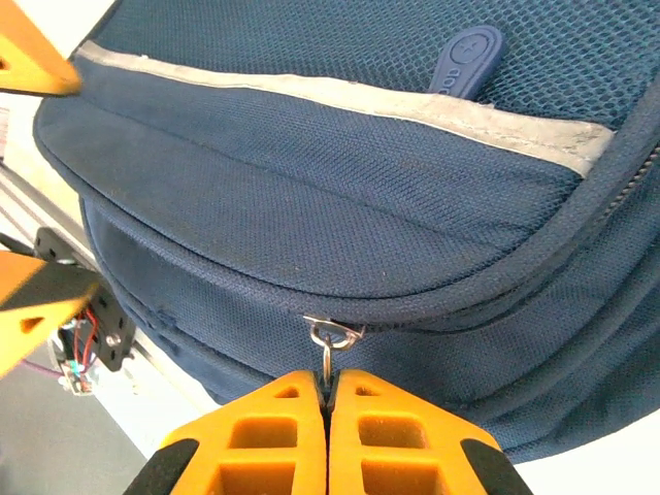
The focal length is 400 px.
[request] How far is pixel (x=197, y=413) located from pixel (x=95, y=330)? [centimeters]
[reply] 14.4
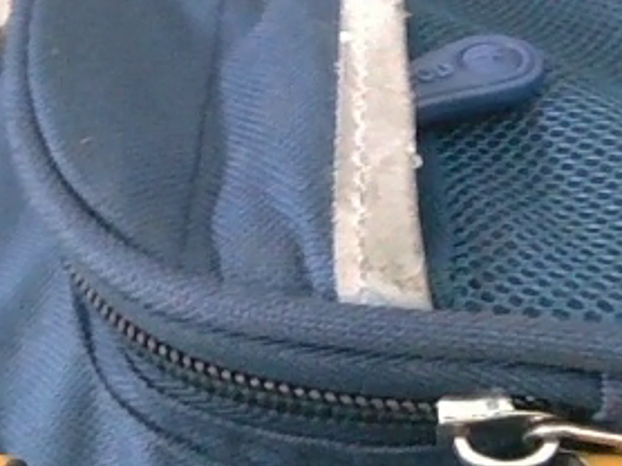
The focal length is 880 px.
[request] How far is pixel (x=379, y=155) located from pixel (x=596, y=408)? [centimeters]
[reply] 3.6
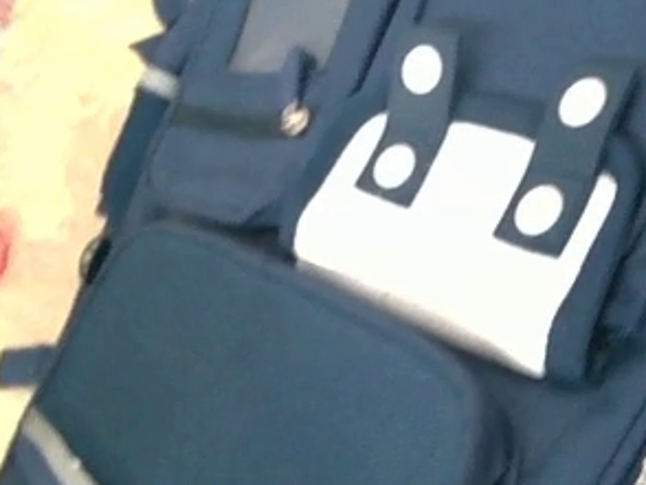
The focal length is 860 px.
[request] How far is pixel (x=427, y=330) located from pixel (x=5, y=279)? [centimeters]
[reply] 44.0
